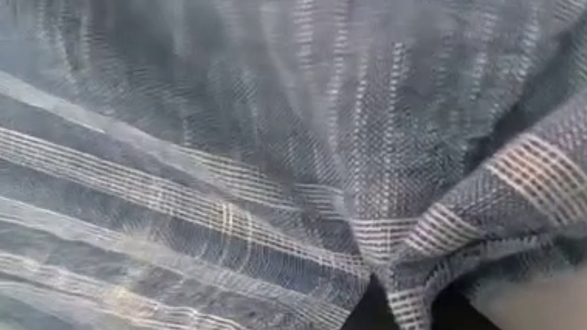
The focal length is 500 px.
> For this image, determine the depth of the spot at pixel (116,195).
Approx. 13.6 cm.
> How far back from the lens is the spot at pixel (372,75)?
Approx. 10.7 cm.
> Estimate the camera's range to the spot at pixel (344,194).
Approx. 10.9 cm.
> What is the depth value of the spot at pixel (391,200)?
Approx. 10.3 cm.
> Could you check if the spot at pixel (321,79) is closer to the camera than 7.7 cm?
No.
